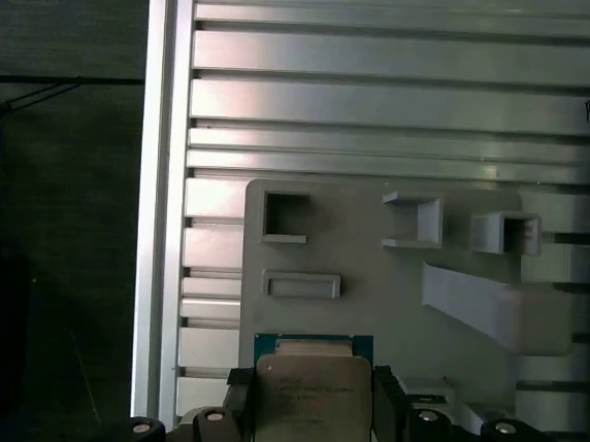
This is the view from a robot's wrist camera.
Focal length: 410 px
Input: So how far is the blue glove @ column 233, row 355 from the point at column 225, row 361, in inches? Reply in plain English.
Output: No blue glove in view, so I can't say.
